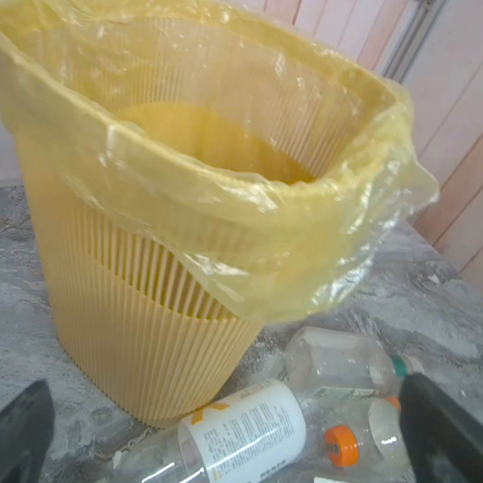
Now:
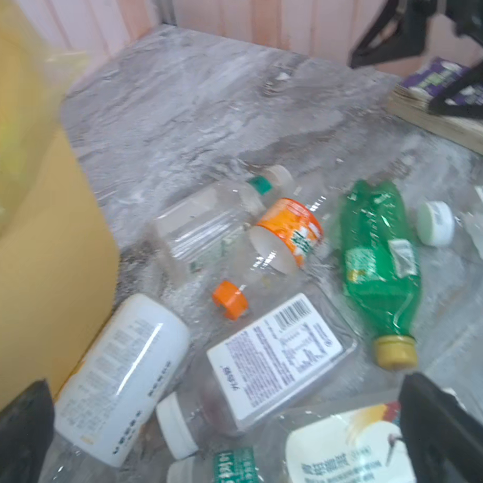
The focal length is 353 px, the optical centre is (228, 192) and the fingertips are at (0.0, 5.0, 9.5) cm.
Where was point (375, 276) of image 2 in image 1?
out of view
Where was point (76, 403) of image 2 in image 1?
[217, 436]
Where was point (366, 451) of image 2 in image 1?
out of view
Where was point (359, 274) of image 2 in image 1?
out of view
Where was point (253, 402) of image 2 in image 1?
out of view
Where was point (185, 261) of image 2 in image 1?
[321, 383]
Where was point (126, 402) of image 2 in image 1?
[248, 467]
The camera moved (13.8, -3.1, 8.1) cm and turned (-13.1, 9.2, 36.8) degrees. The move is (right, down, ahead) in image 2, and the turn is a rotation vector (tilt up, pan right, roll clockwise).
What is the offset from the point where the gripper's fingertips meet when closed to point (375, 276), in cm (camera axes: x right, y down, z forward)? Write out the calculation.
Same point in image 1: out of view, so can't triangulate
Depth by eye ≈ 30.6 cm
Right of the camera ≈ 12.8 cm
Down from the camera ≈ 6.8 cm
Offset = (right, down, depth) - fingertips = (12.8, 6.8, 30.6) - (0.0, 5.0, 9.5) = (12.8, 1.8, 21.1) cm
Would closing now pinch that exact spot? no
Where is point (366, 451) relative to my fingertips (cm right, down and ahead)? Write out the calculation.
Same point in image 1: out of view, so can't triangulate
Depth by eye ≈ 20.9 cm
Right of the camera ≈ 8.2 cm
Down from the camera ≈ 14.4 cm
Offset = (right, down, depth) - fingertips = (8.2, 14.4, 20.9) - (0.0, 5.0, 9.5) = (8.2, 9.4, 11.4) cm
Would closing now pinch that exact spot? no
